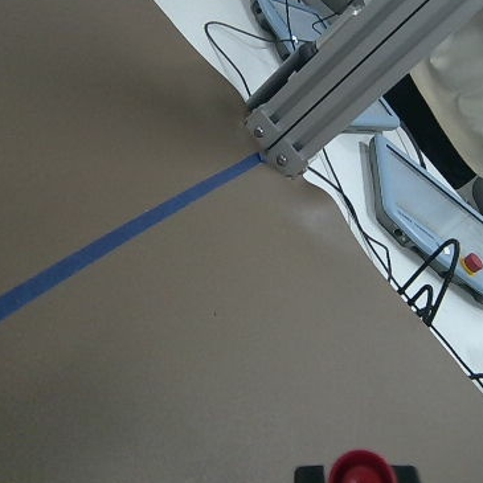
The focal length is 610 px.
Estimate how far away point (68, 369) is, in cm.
29.5
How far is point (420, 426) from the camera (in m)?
0.473
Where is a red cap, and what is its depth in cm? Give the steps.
Location: (360, 469)
Opposite edges: (331, 469), (392, 469)
Apparent span = 392 − 331 = 61 px
Real span ≈ 1.6 cm
Distance = focal length × real span ÷ apparent span = 610 × 1.6 ÷ 61 = 16.0 cm
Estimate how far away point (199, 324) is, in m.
0.374
